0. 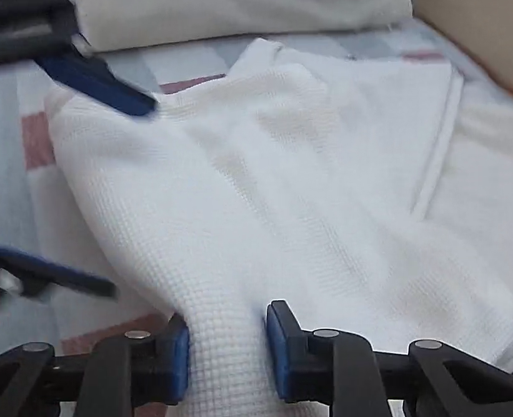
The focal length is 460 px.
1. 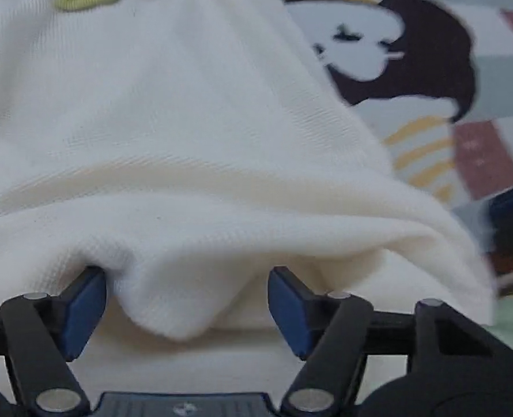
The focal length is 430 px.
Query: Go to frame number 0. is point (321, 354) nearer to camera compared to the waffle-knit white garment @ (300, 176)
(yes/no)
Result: Yes
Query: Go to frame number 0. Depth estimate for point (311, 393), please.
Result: Roughly 9.4 centimeters
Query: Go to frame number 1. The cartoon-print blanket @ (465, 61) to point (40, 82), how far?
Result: Roughly 34.9 centimeters
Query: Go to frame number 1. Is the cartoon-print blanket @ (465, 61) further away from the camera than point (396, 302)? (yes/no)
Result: Yes
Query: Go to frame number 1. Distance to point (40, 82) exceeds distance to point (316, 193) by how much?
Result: Roughly 3.5 centimeters
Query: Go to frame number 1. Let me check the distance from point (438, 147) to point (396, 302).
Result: Roughly 15.7 centimeters
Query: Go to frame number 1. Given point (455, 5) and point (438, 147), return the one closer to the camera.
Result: Point (438, 147)
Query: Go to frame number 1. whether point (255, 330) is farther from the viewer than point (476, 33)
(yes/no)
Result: No
